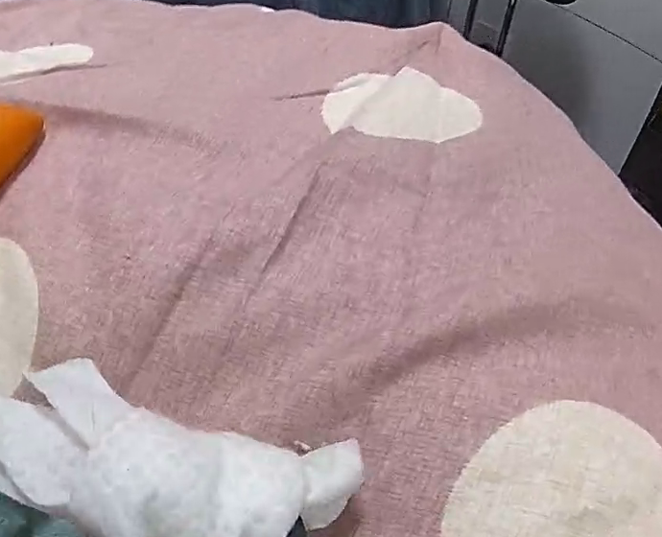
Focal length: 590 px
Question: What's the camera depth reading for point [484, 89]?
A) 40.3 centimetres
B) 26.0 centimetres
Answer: B

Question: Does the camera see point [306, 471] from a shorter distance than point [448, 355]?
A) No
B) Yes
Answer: B

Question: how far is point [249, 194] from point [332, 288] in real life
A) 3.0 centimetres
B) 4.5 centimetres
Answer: B

